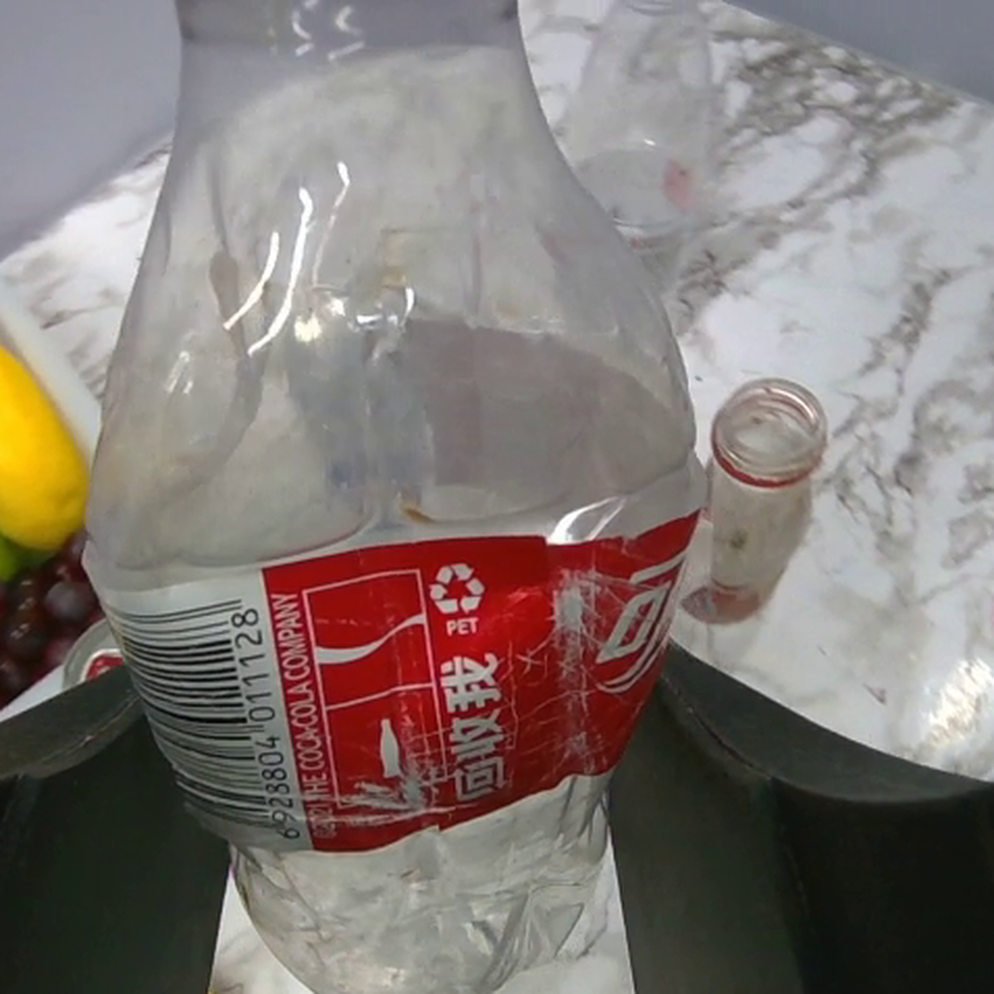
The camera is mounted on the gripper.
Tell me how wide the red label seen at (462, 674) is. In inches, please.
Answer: 1.5 inches
